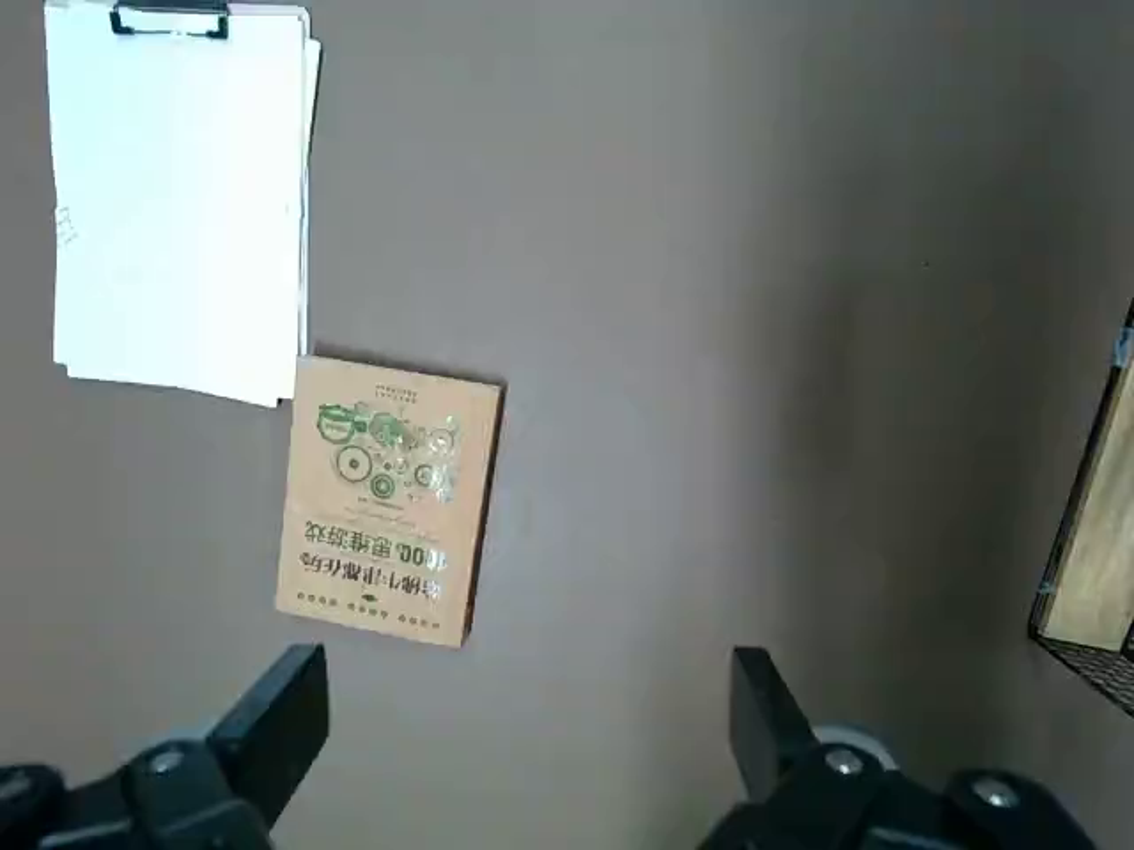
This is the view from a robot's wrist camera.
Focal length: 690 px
For a two-finger grasp, how wide is the tan book? Answer in inches.
6.9
